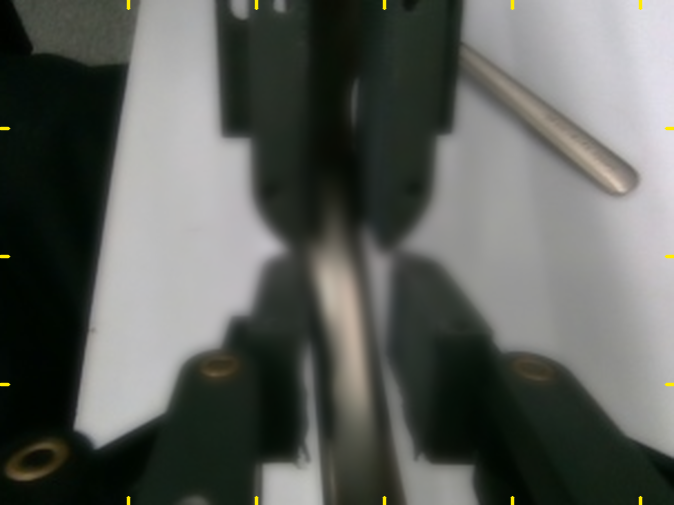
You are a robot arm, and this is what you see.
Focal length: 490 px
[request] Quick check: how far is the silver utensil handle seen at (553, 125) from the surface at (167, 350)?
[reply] 155 millimetres
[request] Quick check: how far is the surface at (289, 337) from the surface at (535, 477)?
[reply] 34 millimetres
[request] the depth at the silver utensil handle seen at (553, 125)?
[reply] 182 millimetres
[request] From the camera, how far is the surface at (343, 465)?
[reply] 77 millimetres
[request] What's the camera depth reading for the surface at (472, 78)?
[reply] 188 millimetres
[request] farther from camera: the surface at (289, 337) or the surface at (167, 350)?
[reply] The surface at (167, 350)
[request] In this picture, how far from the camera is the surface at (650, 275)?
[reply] 166 millimetres
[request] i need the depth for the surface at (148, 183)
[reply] 166 millimetres
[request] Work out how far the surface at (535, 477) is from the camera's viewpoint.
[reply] 54 millimetres
